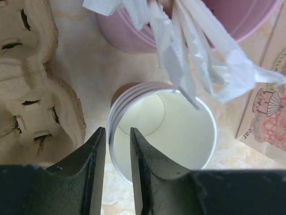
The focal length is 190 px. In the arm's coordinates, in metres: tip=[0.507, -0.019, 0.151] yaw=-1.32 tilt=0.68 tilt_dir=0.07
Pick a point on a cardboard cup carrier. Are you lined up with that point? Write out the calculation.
Cardboard cup carrier: pixel (10, 76)
Where the gripper would land if lowered vertically: (104, 103)
Error right in the picture ~ -0.093 m
Error up in the picture ~ 0.041 m
Picture right, in the arm's axes = (cos(yaw), sin(yaw)) = (cos(-1.32), sin(-1.32)) = (0.248, -0.969)
Picture up, in the arm's axes = (-sin(yaw), cos(yaw)) = (0.969, 0.248)
Move = error right * picture right + error up * picture up = -0.093 * (0.248, -0.969) + 0.041 * (0.969, 0.248) = (0.017, 0.100) m
New position = tip + move = (0.507, -0.019) + (0.017, 0.100) = (0.524, 0.081) m
Length of the move = sqrt(0.017**2 + 0.100**2) = 0.101 m
Lined up (within 0.02 m)? 0.101 >= 0.02, so no
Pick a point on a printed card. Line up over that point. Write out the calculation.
Printed card: pixel (278, 98)
Where the gripper would land if lowered vertically: (104, 103)
Error right in the picture ~ 0.222 m
Error up in the picture ~ 0.010 m
Picture right, in the arm's axes = (cos(yaw), sin(yaw)) = (cos(-1.32), sin(-1.32)) = (0.248, -0.969)
Picture up, in the arm's axes = (-sin(yaw), cos(yaw)) = (0.969, 0.248)
Move = error right * picture right + error up * picture up = 0.222 * (0.248, -0.969) + 0.010 * (0.969, 0.248) = (0.065, -0.213) m
New position = tip + move = (0.507, -0.019) + (0.065, -0.213) = (0.572, -0.232) m
Length of the move = sqrt(0.065**2 + (-0.213)**2) = 0.223 m
Lined up to begin with (within 0.02 m)? 0.223 >= 0.02, so no
